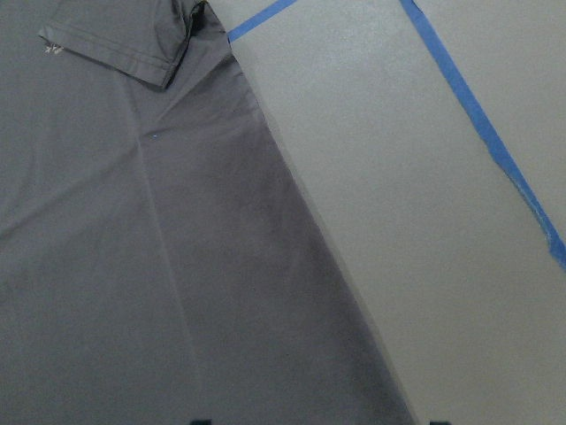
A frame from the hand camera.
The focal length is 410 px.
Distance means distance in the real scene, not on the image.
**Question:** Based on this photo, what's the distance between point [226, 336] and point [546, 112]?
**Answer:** about 26.2cm

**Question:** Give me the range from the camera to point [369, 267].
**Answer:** about 27.6cm

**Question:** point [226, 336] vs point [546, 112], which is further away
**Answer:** point [226, 336]

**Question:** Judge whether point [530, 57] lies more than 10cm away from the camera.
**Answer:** yes

